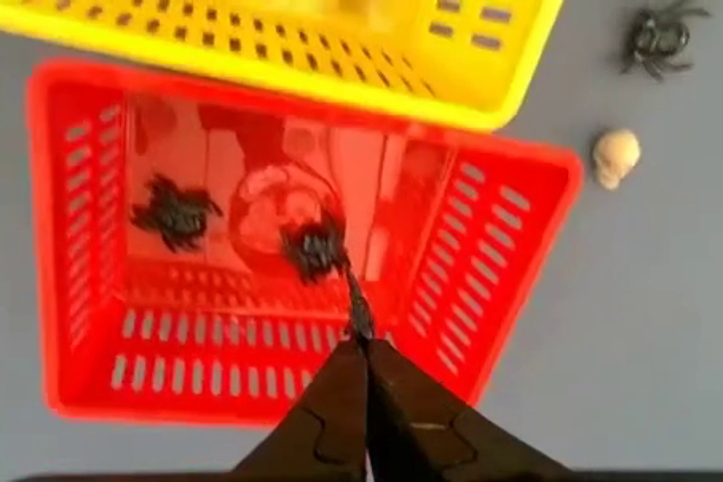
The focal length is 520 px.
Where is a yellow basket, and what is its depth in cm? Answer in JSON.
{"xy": [428, 61], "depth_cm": 17.0}
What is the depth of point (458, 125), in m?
0.14
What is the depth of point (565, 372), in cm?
27.7
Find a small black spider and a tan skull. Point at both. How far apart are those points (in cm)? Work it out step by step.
Small black spider: at (310, 244), depth ≈ 21.2 cm
Tan skull: at (616, 150), depth ≈ 20.6 cm
Difference in the image plane ≈ 12.8 cm
Depth difference = 21.2 − 20.6 = 0.6 cm
Distance = √(difference in the image plane² + depth difference²) = √(12.8² + 0.6²) = 12.8 cm
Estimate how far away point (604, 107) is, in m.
0.21
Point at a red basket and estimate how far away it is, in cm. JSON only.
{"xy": [190, 337], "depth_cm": 20.9}
